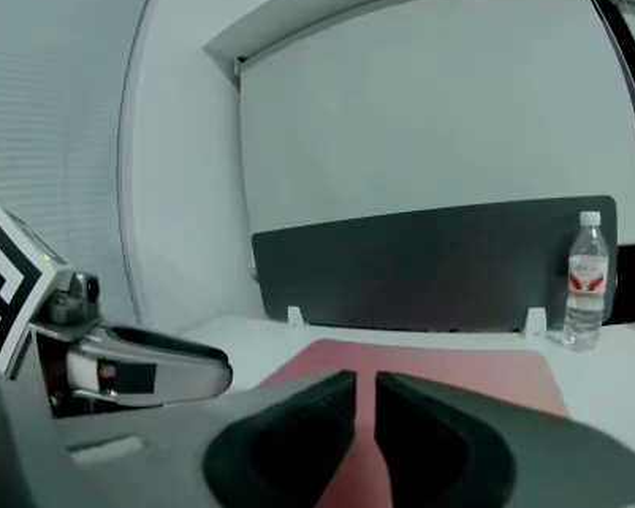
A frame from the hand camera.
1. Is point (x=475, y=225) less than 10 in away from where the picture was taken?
No.
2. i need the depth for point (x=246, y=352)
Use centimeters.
51.2 cm.
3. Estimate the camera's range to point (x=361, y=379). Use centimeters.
34.6 cm.
